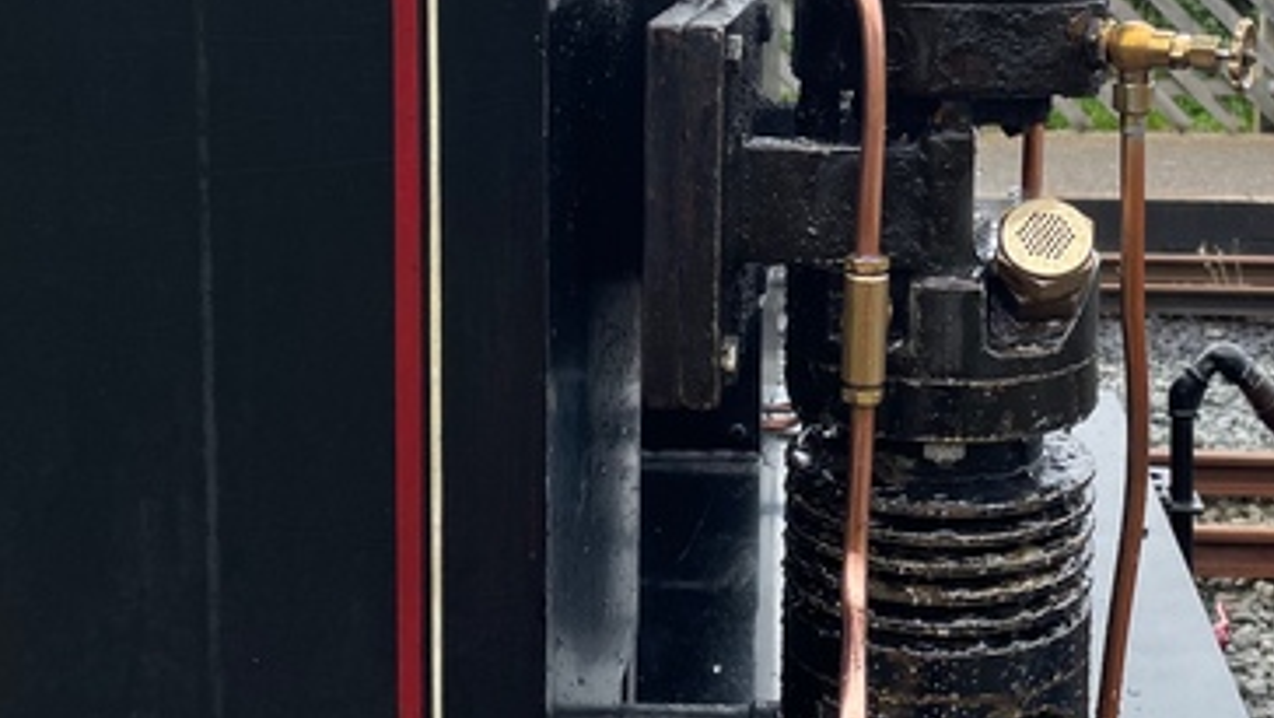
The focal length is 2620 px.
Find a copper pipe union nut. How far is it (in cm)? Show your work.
Pixel: (866, 330)
Edge pixels: (862, 408), (866, 257)
Apparent span = sqrt((866 - 862)^2 + (408 - 257)^2) = 151 px
Physical span: about 7.8 cm
Distance from the camera = focal length * physical span / apparent span = 2620 * 7.8 / 151 = 135.3 cm
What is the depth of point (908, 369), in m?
1.407
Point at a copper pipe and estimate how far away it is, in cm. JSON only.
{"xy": [1121, 576], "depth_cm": 145.2}
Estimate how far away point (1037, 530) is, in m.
1.448
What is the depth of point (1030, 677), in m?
1.445
